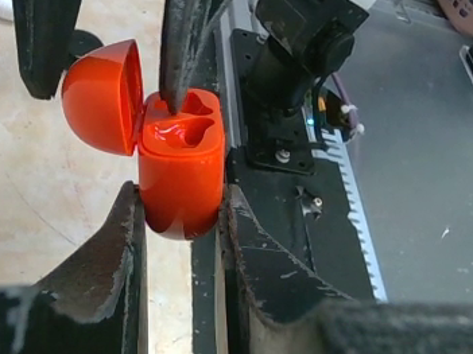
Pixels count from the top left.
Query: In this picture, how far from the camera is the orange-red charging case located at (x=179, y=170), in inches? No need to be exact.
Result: 5 inches
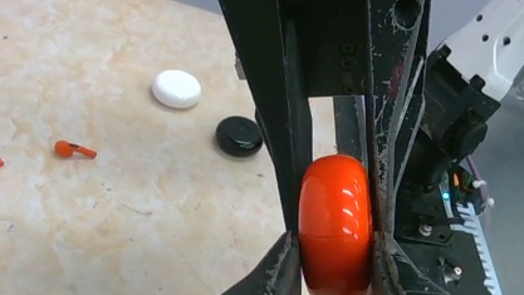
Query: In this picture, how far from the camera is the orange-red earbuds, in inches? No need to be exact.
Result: 17 inches
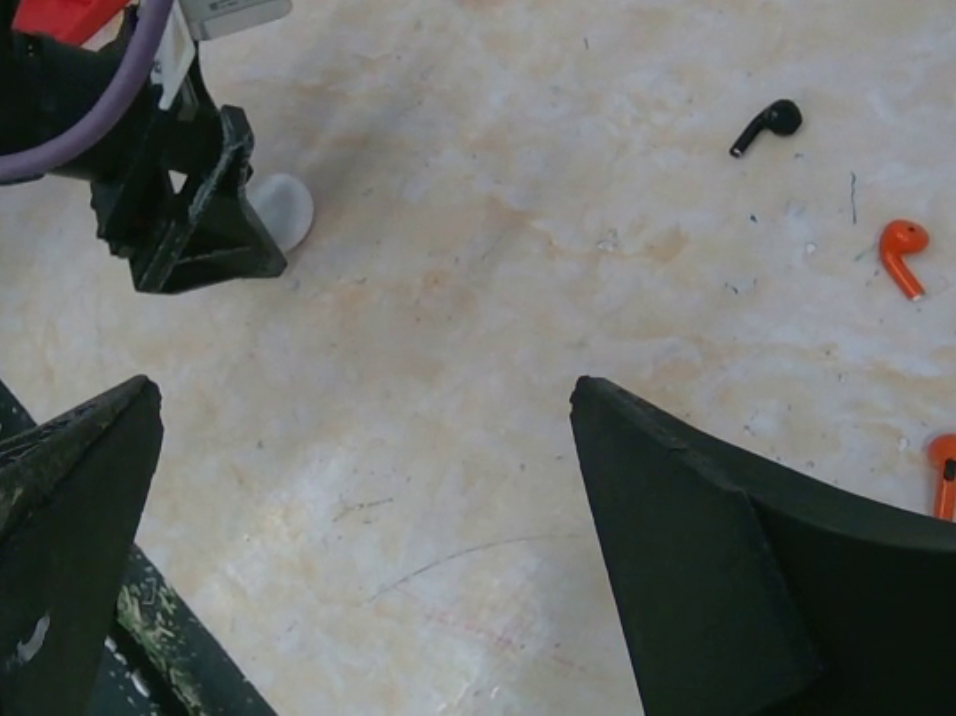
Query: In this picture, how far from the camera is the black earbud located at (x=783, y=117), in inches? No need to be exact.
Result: 12 inches
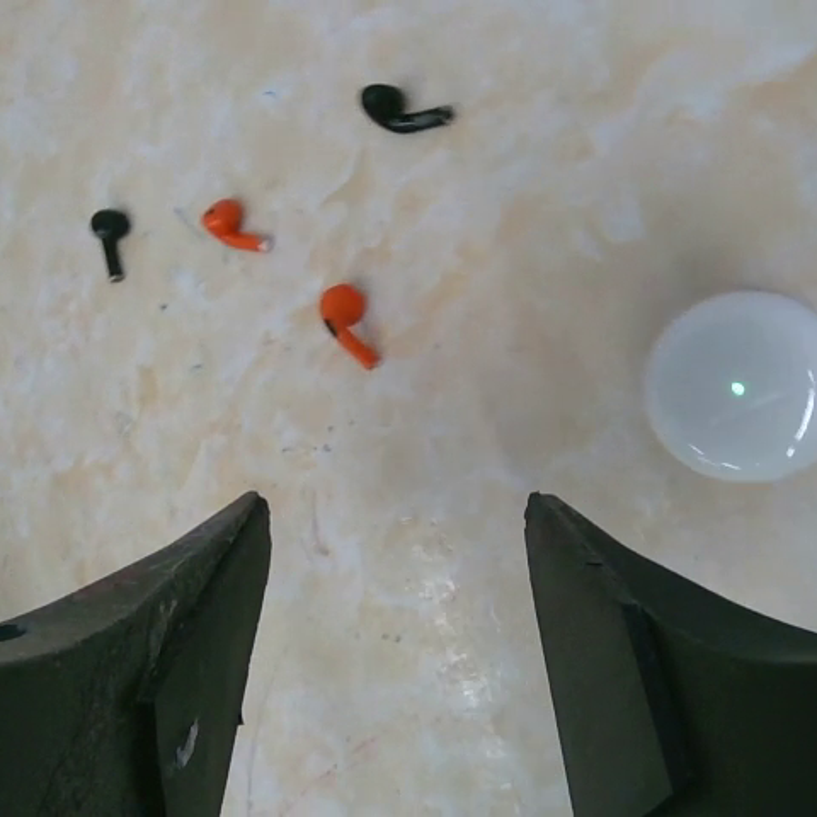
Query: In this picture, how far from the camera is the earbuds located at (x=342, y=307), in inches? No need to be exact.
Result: 9 inches
